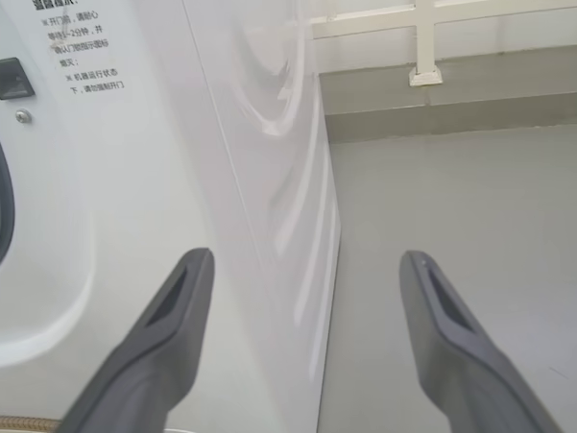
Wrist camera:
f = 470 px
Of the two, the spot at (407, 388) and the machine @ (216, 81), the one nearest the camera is the machine @ (216, 81).
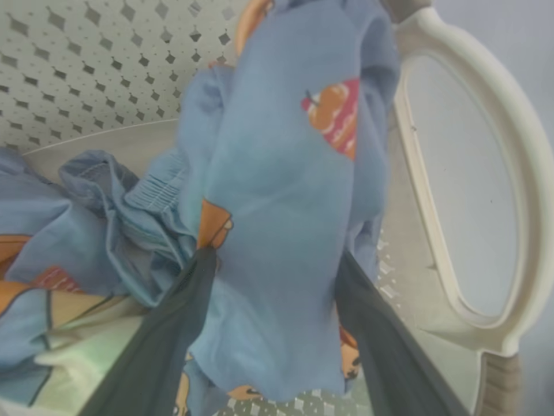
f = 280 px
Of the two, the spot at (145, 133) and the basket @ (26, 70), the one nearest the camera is the basket @ (26, 70).
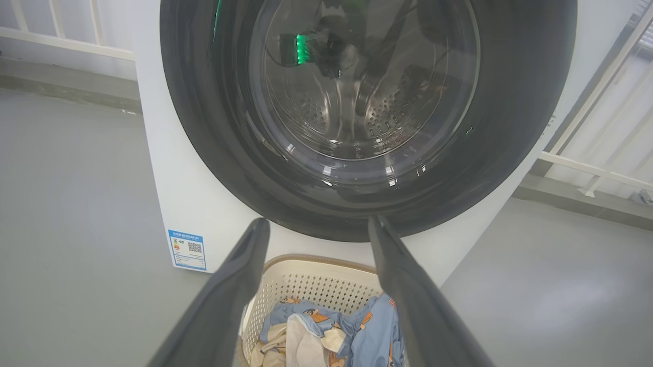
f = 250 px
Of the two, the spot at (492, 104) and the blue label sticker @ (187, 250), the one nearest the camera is the spot at (492, 104).
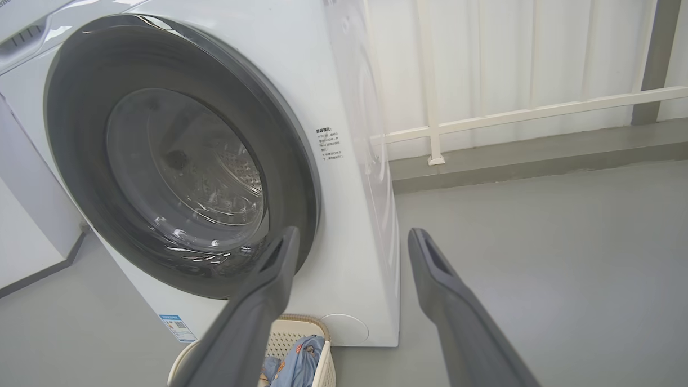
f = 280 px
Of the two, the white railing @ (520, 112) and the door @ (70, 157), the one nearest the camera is the door.
